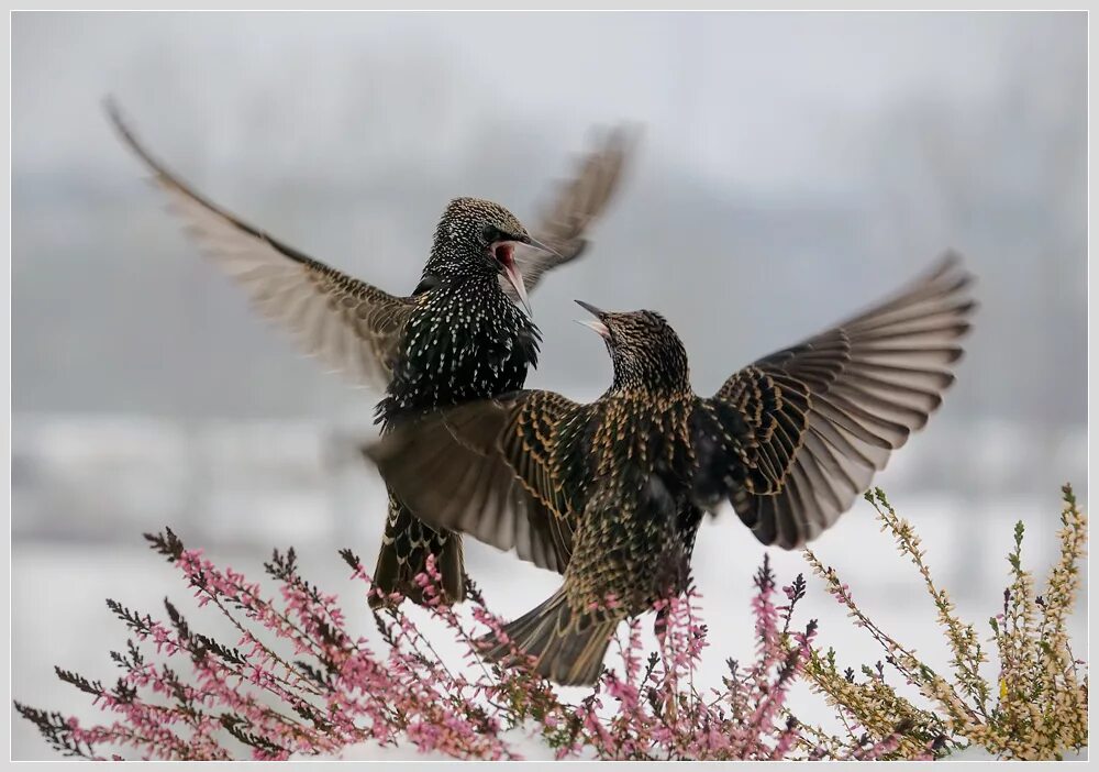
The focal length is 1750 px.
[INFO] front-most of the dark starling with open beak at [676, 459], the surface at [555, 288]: the dark starling with open beak at [676, 459]
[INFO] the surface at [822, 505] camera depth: 93.0 centimetres
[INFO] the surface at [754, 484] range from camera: 93.0 centimetres
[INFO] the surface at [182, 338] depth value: 124.5 centimetres
